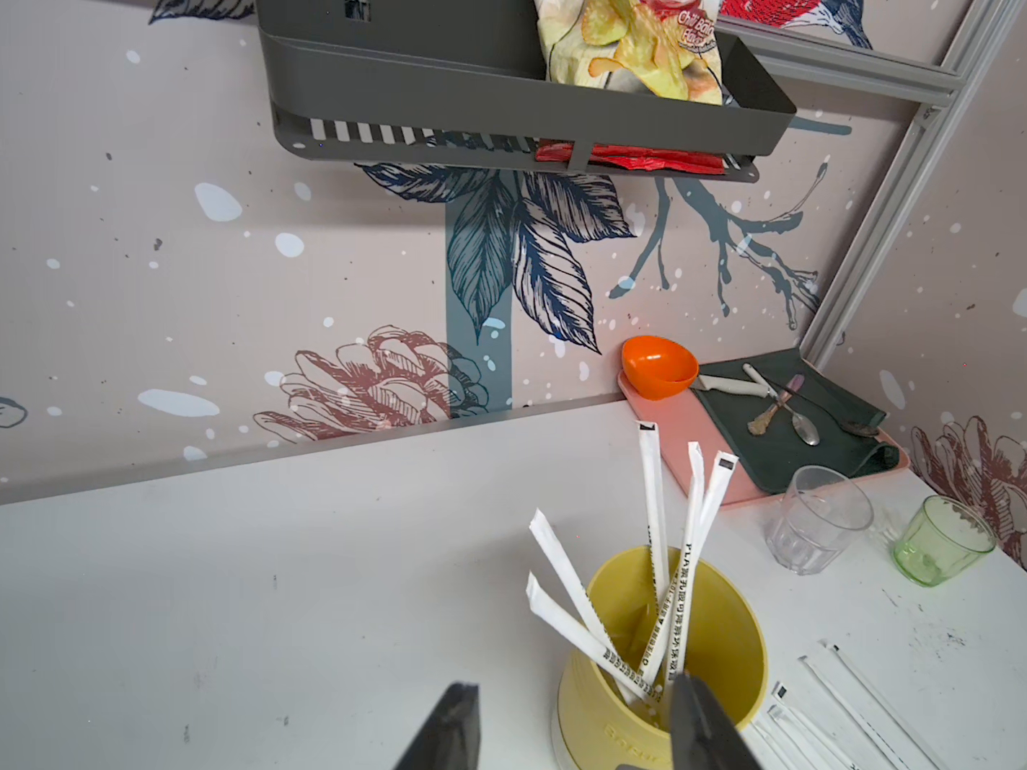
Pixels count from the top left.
1. For the cup @ <828, 491> and the dark green cloth, which is farther from the camera?
The dark green cloth
2. Estimate the physical length of the cup @ <828, 491> from the picture. Measure in cm.
11cm
3. I'm trying to figure out if the pink tray or the container @ <616, 746> is closer to the camera. Which?
The container
